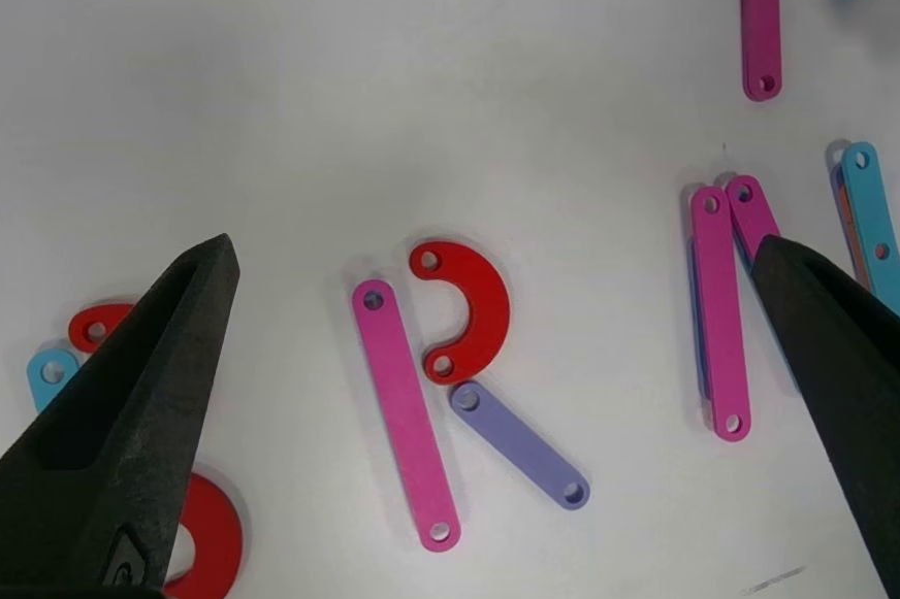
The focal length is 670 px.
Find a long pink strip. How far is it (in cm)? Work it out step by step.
Position in the image: (709, 209)
Endpoints: (707, 186), (732, 440)
Span in pixels = sqrt((732 - 707)^2 + (440 - 186)^2) = 255 px
Actual span: about 13.1 cm
Depth = focal length * actual span / span in pixels = 670 * 13.1 / 255 = 34.4 cm
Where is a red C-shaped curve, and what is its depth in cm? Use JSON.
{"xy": [443, 261], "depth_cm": 31.8}
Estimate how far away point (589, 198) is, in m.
0.336
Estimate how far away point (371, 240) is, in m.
0.317
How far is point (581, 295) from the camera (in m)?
0.335
